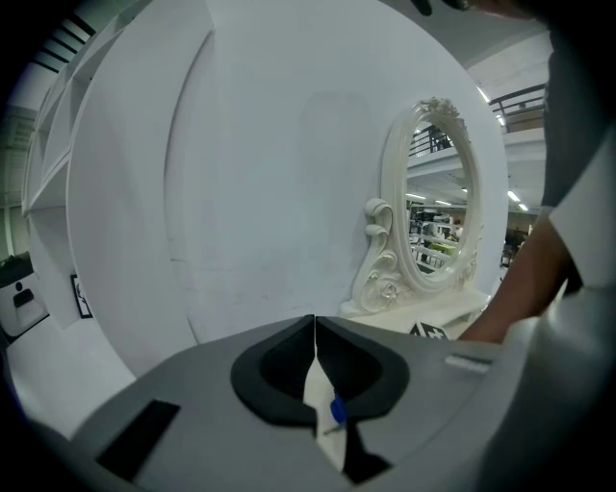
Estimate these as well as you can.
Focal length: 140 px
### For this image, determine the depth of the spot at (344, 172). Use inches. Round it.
It's 13 in away.

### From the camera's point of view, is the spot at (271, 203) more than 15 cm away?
yes

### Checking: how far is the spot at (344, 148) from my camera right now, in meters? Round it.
Maybe 0.32 m.

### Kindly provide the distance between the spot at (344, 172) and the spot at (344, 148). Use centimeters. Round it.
Roughly 6 cm.

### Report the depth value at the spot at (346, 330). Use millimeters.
It's about 80 mm away.

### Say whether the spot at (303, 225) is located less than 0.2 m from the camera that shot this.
no

